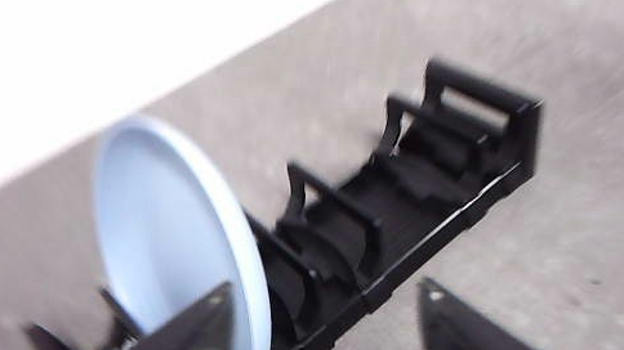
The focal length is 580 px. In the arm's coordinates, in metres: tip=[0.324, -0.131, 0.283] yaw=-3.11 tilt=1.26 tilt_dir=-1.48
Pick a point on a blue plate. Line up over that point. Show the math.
Blue plate: pixel (169, 243)
Going straight down, the gripper lands: below the image
Gap right in the image ≈ -0.140 m
Gap up in the image ≈ 0.201 m
Image right, in the arm's axes = (cos(yaw), sin(yaw)) = (cos(-3.11), sin(-3.11)) = (-1.000, -0.032)
Image up, in the arm's axes = (-sin(yaw), cos(yaw)) = (0.032, -1.000)
Move = gap right * image right + gap up * image up = -0.140 * (-1.000, -0.032) + 0.201 * (0.032, -1.000) = (0.146, -0.197) m
Goal = tip + move = (0.324, -0.131) + (0.146, -0.197) = (0.470, -0.328) m
Length of the move = sqrt(0.146^2 + (-0.197)^2) = 0.245 m
Already lined up (within 0.02 m)? 0.245 >= 0.02, so no
